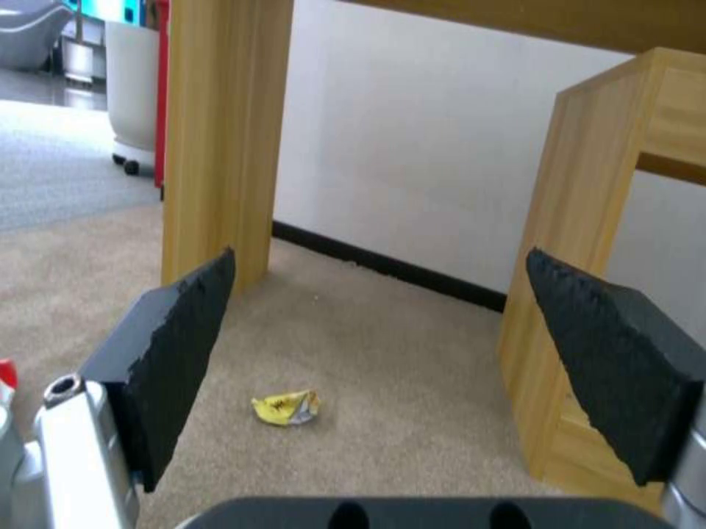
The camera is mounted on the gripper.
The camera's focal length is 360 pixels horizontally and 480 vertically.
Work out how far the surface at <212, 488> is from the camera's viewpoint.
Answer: approximately 49.0 centimeters
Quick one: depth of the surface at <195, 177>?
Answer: approximately 69.1 centimeters
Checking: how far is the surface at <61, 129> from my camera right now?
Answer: approximately 225.0 centimeters
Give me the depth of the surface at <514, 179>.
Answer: approximately 116.2 centimeters
